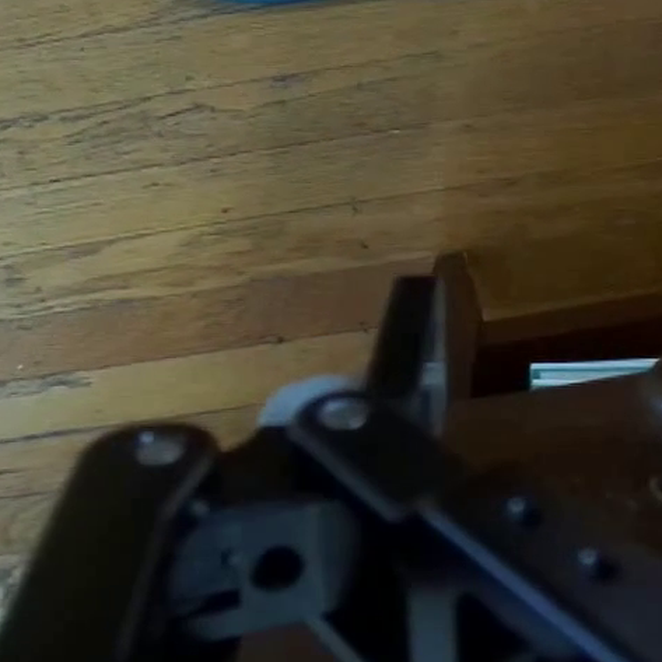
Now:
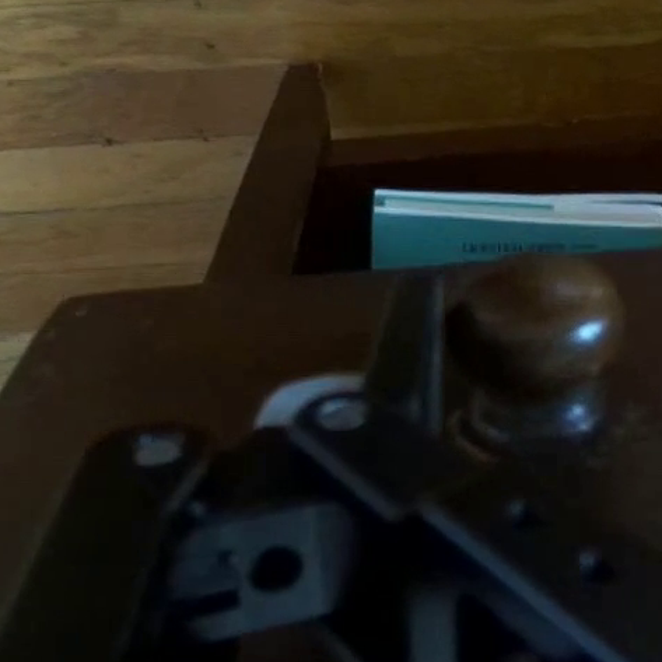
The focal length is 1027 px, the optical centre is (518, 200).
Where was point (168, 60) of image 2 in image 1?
[330, 261]
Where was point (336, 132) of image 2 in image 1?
[487, 313]
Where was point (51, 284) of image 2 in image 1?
hidden
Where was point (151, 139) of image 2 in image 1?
[317, 334]
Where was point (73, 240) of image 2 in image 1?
hidden
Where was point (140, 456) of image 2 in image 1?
on the gripper
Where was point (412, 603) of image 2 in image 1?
on the gripper
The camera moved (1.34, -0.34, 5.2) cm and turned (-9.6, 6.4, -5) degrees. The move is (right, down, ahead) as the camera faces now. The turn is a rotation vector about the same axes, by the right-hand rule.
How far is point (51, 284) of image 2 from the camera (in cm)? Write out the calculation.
Match in image 1: hidden, so can't triangulate
Depth by eye ≈ 80.2 cm
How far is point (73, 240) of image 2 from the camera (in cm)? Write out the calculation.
Match in image 1: hidden, so can't triangulate
Depth by eye ≈ 78.6 cm
